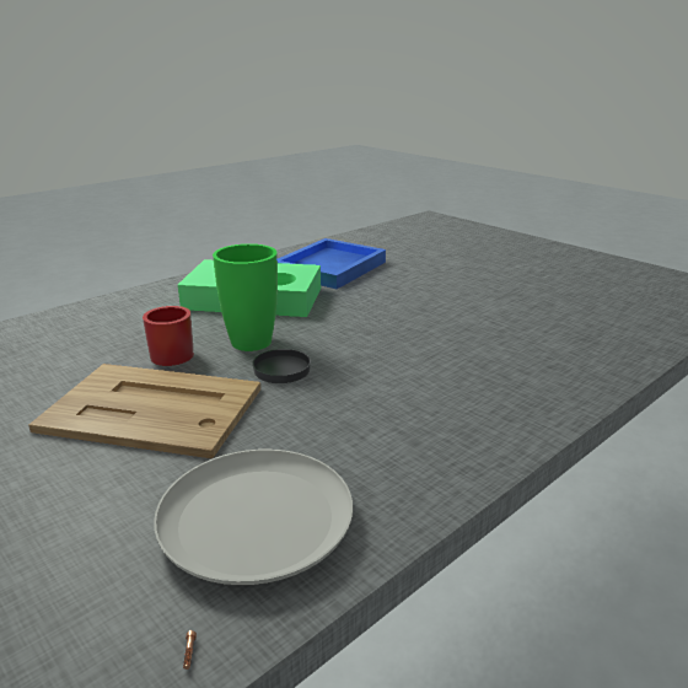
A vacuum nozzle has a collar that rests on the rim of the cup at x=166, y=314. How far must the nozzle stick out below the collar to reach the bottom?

47 mm

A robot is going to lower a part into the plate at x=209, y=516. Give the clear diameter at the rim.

140 mm

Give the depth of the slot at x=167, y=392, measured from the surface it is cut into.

6 mm

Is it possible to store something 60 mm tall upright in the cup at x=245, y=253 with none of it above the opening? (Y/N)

Y

